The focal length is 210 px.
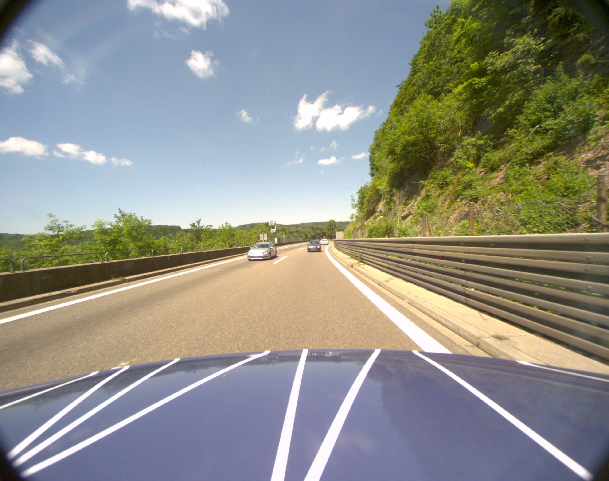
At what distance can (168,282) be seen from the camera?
9.12 metres

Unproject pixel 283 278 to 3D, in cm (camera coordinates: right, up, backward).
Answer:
(-98, -156, -933)

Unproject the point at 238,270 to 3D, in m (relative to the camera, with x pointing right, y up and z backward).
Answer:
(-3.87, -1.59, -12.32)

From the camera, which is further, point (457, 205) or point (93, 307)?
point (457, 205)

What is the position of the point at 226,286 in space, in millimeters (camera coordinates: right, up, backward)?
(-2970, -1641, -8012)

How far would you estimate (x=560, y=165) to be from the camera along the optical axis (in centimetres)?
648

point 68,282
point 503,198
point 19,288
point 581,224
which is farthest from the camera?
point 503,198

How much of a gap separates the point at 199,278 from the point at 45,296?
15.2 feet

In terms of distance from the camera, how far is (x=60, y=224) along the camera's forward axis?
13.5 m

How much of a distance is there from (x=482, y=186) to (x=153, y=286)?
14.0 meters

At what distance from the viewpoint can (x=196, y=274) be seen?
11247 millimetres

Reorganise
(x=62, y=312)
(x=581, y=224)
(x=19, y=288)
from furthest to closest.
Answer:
1. (x=19, y=288)
2. (x=62, y=312)
3. (x=581, y=224)

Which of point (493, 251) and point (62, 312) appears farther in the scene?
point (62, 312)

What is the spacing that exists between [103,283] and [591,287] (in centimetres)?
1234

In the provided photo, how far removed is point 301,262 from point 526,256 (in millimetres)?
13286

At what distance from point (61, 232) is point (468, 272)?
2088 centimetres

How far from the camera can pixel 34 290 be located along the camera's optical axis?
620 cm

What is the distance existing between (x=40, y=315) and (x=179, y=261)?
7.92m

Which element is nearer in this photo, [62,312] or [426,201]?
[62,312]

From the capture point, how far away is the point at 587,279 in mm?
2208

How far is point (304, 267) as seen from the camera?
42.1 ft

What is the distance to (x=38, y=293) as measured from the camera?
630 cm

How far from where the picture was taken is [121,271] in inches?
357
